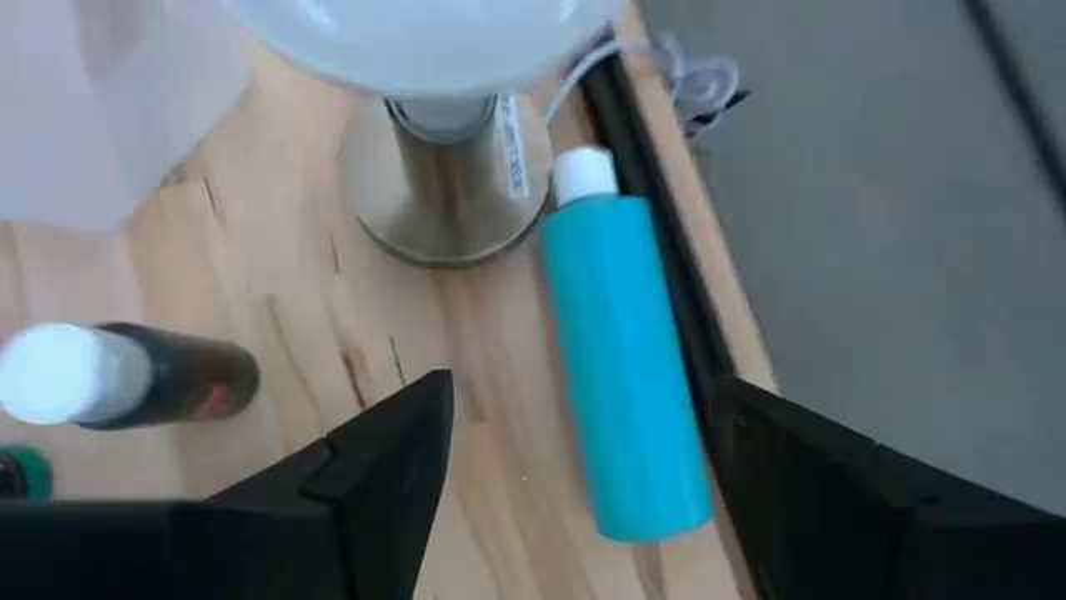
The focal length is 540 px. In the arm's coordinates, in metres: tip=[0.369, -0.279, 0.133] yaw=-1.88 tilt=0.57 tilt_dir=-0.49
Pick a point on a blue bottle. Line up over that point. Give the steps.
Blue bottle: pixel (630, 400)
Spot straight below the gripper: (521, 403)
Offset right in the picture ≈ 0.038 m
Offset up in the picture ≈ 0.000 m
Picture right, in the arm's axes = (cos(yaw), sin(yaw)) = (cos(-1.88), sin(-1.88)) = (-0.304, -0.953)
Picture up, in the arm's axes = (-sin(yaw), cos(yaw)) = (0.953, -0.304)
Move = offset right * picture right + offset up * picture up = 0.038 * (-0.304, -0.953) + 0.000 * (0.953, -0.304) = (-0.012, -0.036) m
Target = tip + move = (0.369, -0.279) + (-0.012, -0.036) = (0.357, -0.315) m
Distance to move = sqrt((-0.012)^2 + (-0.036)^2) = 0.038 m
Lined up before the move (within 0.02 m)? 0.038 >= 0.02, so no
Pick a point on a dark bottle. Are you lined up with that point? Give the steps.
Dark bottle: pixel (117, 375)
Spot straight below the gripper: (521, 403)
Offset right in the picture ≈ -0.122 m
Offset up in the picture ≈ 0.005 m
Picture right, in the arm's axes = (cos(yaw), sin(yaw)) = (cos(-1.88), sin(-1.88)) = (-0.304, -0.953)
Picture up, in the arm's axes = (-sin(yaw), cos(yaw)) = (0.953, -0.304)
Move = offset right * picture right + offset up * picture up = -0.122 * (-0.304, -0.953) + 0.005 * (0.953, -0.304) = (0.042, 0.115) m
Target = tip + move = (0.369, -0.279) + (0.042, 0.115) = (0.411, -0.164) m
Distance to move = sqrt(0.042^2 + 0.115^2) = 0.122 m
Lined up (within 0.02 m)? 0.122 >= 0.02, so no
